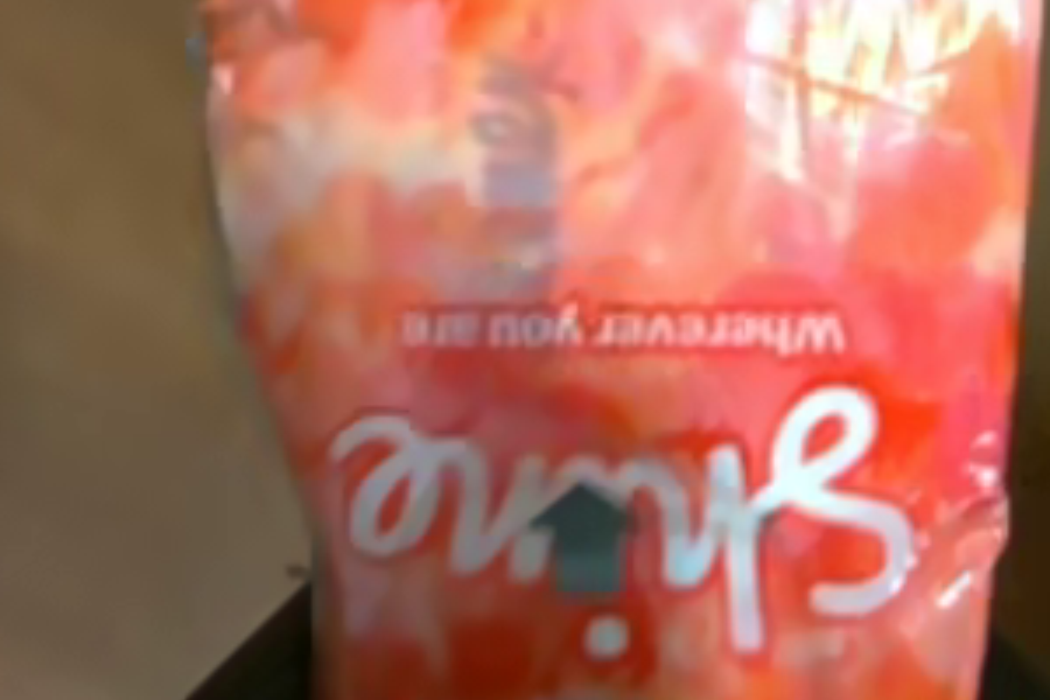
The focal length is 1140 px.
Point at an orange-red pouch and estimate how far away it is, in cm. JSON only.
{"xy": [631, 397], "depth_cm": 6.6}
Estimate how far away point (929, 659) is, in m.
0.066
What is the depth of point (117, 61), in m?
0.462
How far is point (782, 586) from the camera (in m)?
0.066
